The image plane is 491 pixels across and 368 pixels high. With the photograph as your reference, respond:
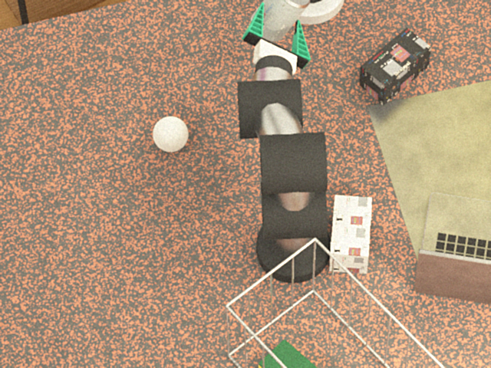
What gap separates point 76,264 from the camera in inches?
151.85

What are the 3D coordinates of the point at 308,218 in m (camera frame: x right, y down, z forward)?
(0.114, 0.063, 3.678)

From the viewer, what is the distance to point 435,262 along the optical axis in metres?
3.66

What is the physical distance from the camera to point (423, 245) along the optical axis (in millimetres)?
3853

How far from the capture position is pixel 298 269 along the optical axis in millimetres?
3807

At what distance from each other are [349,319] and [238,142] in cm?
45.3

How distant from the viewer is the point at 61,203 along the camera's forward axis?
3.92 m

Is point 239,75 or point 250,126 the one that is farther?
point 239,75

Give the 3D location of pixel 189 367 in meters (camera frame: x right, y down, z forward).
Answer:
(-0.102, 0.336, 3.746)

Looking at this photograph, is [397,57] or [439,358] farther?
[397,57]

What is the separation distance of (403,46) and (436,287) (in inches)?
20.53

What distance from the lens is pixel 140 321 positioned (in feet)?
12.45

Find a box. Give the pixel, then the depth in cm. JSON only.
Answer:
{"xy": [350, 233], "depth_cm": 380.2}

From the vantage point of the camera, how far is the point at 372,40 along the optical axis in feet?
13.47

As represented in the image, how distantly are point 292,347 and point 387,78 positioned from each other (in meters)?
0.59

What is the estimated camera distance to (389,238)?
3878mm

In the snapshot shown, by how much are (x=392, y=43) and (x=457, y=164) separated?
27.4 centimetres
